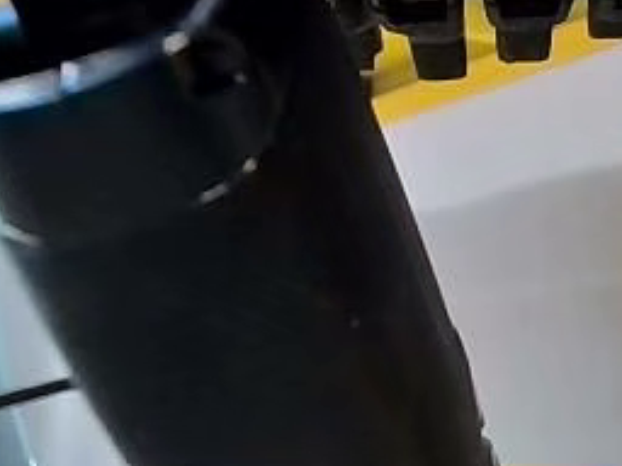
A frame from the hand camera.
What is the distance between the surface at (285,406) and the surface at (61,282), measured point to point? Somewhere around 2.1 cm.
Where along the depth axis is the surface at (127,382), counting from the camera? The depth is 6.7 cm.
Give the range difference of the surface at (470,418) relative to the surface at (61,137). 2.0 cm behind.
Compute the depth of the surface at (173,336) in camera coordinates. Approximately 6.5 cm.
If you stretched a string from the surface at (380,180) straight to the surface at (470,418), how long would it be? About 3.0 cm apart.
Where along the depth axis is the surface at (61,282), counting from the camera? Maybe 6.3 cm.
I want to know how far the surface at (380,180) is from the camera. I'd say 6.9 cm.
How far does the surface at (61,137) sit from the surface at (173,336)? Roughly 1.8 cm.
